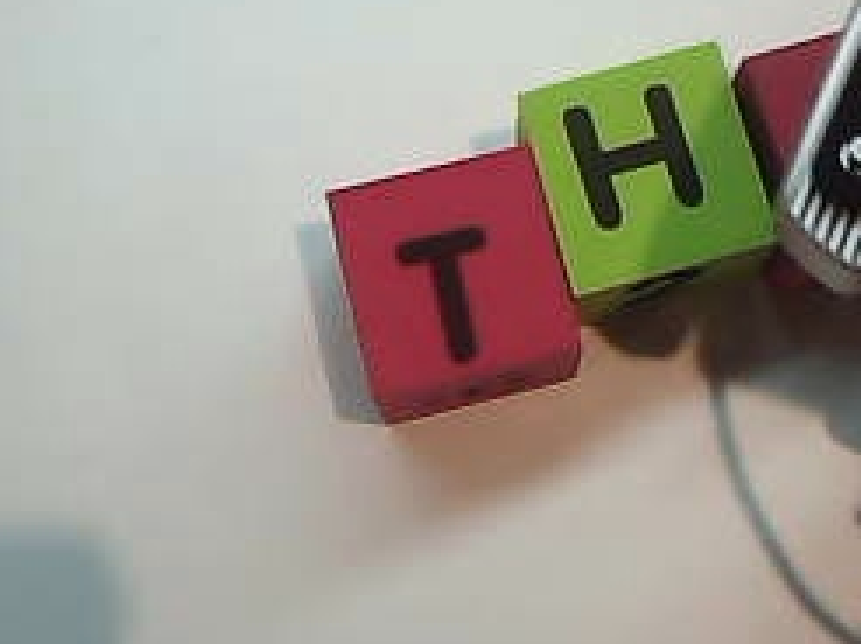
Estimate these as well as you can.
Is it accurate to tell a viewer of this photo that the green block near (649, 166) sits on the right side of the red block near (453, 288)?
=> Yes
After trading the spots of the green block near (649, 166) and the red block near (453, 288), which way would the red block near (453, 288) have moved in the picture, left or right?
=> Right
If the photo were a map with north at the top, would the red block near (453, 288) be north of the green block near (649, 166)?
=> No
